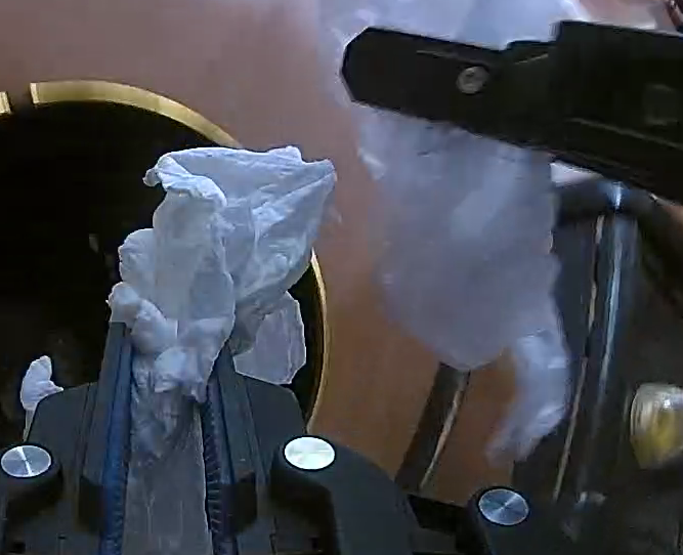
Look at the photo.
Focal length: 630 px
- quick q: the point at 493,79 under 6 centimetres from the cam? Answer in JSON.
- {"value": false}
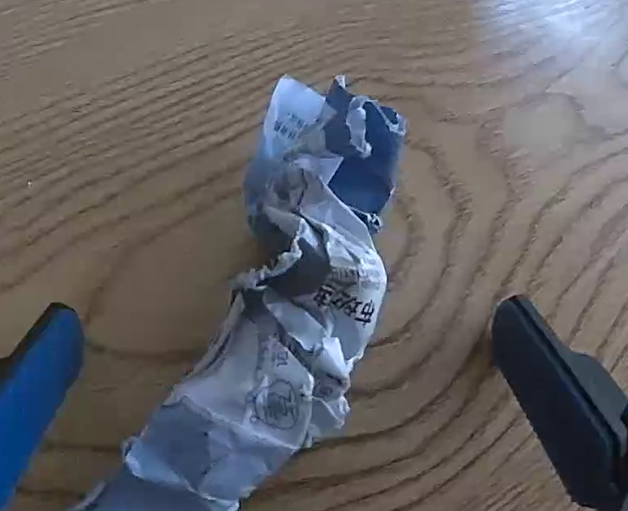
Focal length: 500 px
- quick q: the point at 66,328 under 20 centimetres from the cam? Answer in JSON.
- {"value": true}
